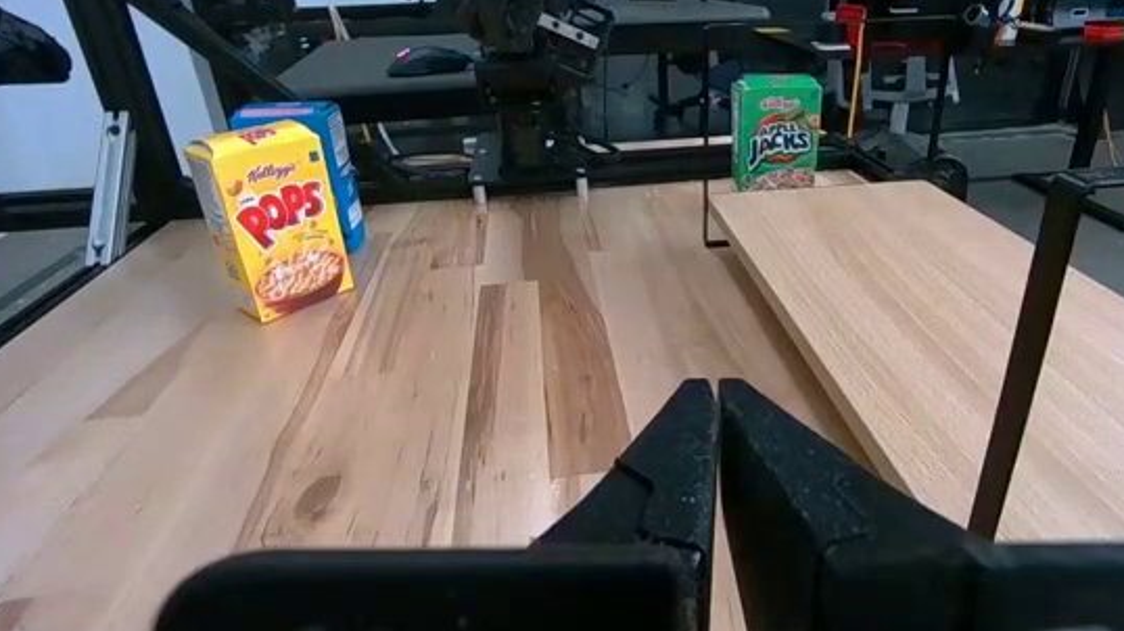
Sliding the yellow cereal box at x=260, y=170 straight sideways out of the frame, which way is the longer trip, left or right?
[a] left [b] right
[b]

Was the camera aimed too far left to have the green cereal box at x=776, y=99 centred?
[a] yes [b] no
[a]

